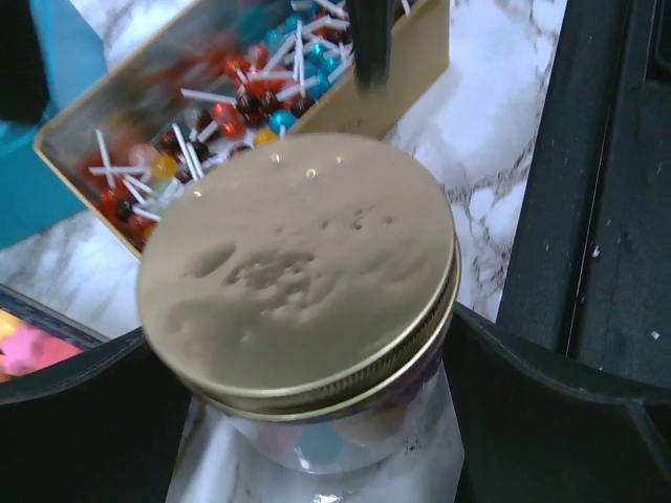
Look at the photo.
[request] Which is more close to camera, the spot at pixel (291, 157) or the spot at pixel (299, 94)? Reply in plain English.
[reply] Should be the spot at pixel (291, 157).
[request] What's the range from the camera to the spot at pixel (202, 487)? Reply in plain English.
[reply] I'd estimate 0.159 m.
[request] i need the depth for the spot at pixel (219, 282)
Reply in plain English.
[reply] That's 0.095 m.
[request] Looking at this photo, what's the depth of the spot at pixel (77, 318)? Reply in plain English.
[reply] Roughly 0.207 m from the viewpoint.
